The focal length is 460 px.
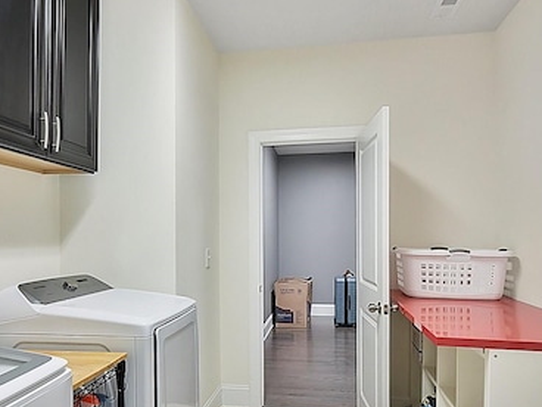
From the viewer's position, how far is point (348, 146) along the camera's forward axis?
19.4ft

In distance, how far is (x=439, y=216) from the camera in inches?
125

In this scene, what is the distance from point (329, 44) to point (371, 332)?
1.98m

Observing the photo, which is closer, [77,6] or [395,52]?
[77,6]

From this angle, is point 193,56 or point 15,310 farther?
point 193,56

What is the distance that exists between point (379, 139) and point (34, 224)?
6.06 feet

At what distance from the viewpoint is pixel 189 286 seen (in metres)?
2.56

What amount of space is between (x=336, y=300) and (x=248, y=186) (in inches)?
133

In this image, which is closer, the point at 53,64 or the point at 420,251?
the point at 53,64

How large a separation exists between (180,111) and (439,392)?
2014 mm

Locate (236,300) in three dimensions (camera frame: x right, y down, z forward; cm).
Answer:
(-26, 71, 330)

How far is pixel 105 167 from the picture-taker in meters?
2.45

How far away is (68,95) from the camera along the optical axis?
1995 millimetres

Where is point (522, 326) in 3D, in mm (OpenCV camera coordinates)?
(1057, 526, 1969)

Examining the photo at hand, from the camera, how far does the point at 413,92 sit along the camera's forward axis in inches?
128

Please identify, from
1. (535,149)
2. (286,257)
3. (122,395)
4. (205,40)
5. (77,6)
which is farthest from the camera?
(286,257)

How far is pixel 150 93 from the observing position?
2451 millimetres

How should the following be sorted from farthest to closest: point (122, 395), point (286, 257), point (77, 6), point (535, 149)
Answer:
1. point (286, 257)
2. point (535, 149)
3. point (77, 6)
4. point (122, 395)

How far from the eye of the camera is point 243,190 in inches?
132

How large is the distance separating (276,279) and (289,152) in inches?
72.5

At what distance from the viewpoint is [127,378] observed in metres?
1.62

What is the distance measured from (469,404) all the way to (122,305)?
1.61m

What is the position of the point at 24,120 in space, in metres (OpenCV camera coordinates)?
(-0.91, -0.30, 1.67)
